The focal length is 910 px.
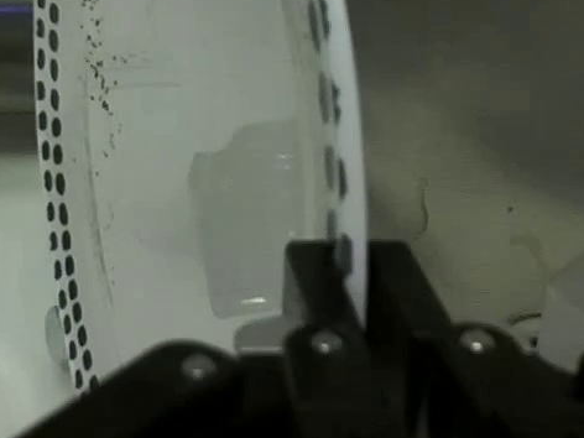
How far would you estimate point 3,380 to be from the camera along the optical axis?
66.8cm

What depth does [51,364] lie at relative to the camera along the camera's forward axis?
694mm

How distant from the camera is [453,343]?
0.433 feet

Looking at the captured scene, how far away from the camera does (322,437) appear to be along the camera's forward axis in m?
0.10

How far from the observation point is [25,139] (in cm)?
82.8

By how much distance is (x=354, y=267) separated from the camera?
0.16 meters

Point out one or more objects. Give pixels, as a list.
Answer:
- plate (186,64)

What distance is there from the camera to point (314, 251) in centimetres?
16.3

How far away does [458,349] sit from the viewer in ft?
0.43
